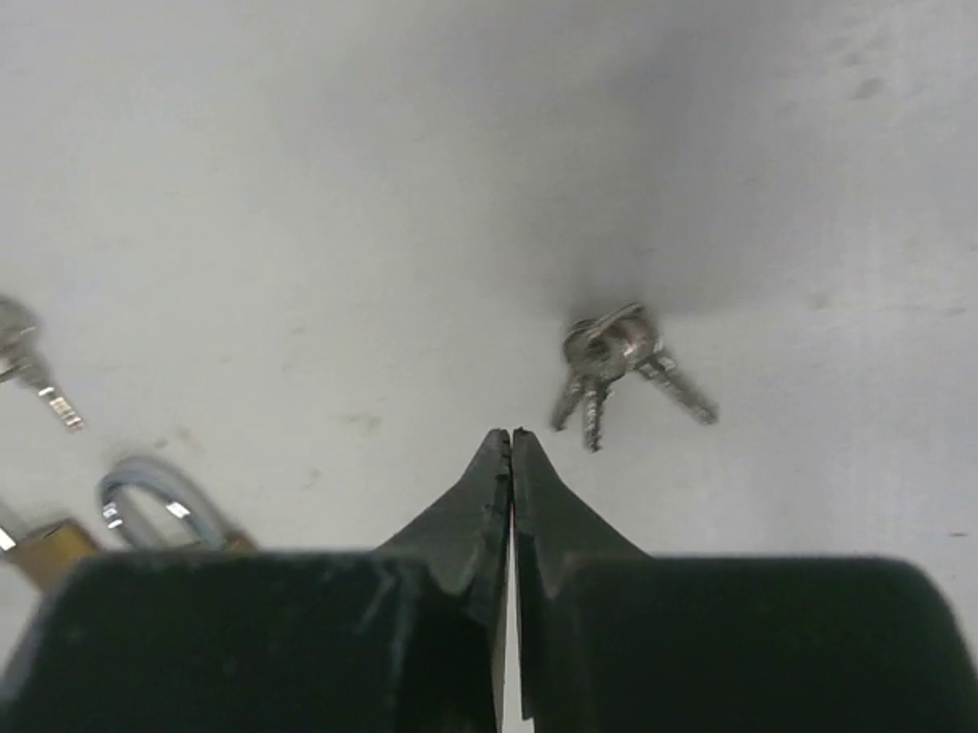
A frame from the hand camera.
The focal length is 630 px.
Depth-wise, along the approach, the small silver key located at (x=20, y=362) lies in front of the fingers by 7.8 cm.
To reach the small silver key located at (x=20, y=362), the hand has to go left.
